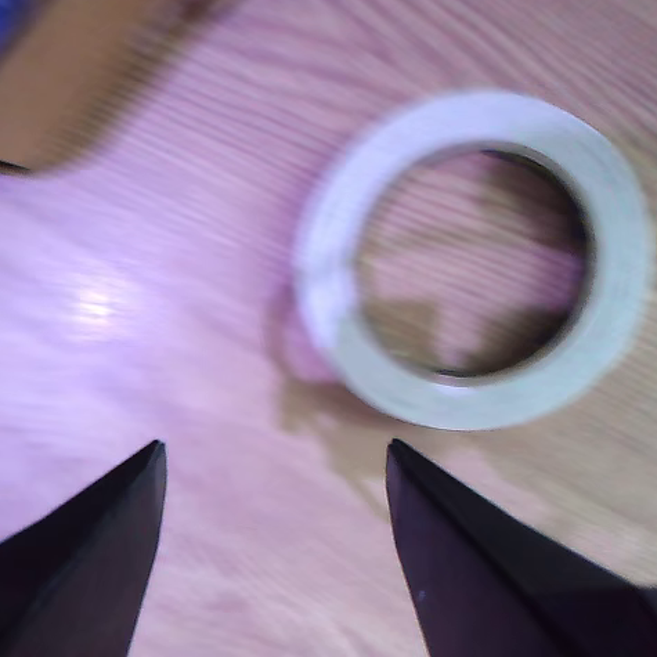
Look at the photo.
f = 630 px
Give me the width of the tape roll, please. Measure in centimeters.
=> About 12.3 cm.
What's the distance to the tape roll from the camera position in centimeters?
=> About 21.2 cm.
